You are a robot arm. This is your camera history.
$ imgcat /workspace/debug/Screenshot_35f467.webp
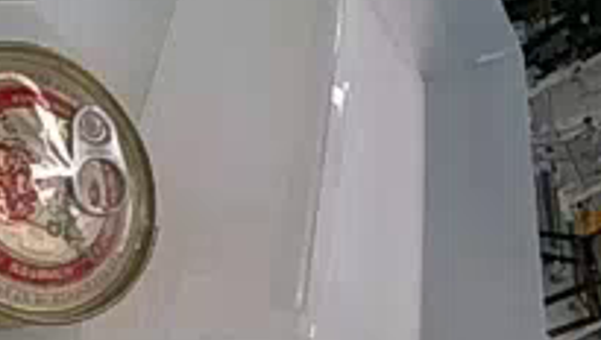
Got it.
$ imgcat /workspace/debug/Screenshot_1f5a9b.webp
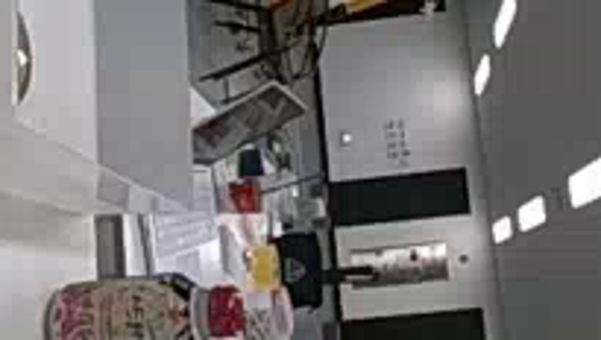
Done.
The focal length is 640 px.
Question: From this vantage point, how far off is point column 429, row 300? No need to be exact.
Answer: around 7433 mm

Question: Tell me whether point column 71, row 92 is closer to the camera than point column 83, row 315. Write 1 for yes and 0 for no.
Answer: 0

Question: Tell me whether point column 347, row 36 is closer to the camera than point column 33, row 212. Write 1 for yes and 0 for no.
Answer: 0

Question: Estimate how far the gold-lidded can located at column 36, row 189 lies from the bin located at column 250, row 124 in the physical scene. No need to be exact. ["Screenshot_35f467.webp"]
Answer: around 65 mm

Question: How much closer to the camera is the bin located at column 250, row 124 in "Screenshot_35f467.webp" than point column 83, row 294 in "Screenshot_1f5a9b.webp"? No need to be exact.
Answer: 255 mm

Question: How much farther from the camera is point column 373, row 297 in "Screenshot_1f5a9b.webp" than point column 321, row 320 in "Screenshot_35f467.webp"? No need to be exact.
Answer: 7105 mm

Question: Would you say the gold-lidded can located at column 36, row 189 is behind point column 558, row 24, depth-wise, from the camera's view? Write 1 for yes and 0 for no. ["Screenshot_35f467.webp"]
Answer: 0

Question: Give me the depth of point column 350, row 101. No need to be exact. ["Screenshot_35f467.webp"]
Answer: around 415 mm

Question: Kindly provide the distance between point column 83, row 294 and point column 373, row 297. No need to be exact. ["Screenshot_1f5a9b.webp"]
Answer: around 7192 mm

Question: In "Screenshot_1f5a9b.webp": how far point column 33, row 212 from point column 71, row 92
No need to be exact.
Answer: around 122 mm

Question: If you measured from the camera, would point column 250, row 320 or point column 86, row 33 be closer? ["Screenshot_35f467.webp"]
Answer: point column 250, row 320

